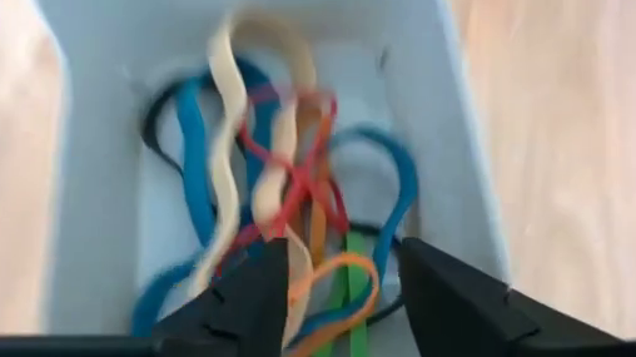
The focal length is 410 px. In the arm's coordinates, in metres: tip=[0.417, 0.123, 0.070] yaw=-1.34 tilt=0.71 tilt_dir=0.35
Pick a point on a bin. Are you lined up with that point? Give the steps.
Bin: pixel (133, 20)
Where the gripper would land if lowered straight down: (345, 279)
Gap right in the picture ≈ -0.089 m
Gap up in the picture ≈ 0.108 m
Picture right, in the arm's axes = (cos(yaw), sin(yaw)) = (cos(-1.34), sin(-1.34)) = (0.229, -0.973)
Picture up, in the arm's axes = (-sin(yaw), cos(yaw)) = (0.973, 0.229)
Move = gap right × picture right + gap up × picture up = -0.089 × (0.229, -0.973) + 0.108 × (0.973, 0.229) = (0.085, 0.111) m
New position = tip + move = (0.417, 0.123) + (0.085, 0.111) = (0.502, 0.234) m
Length of the move = √(0.085² + 0.111²) = 0.140 m
Lined up (within 0.02 m)? 0.140 ≥ 0.02, so no
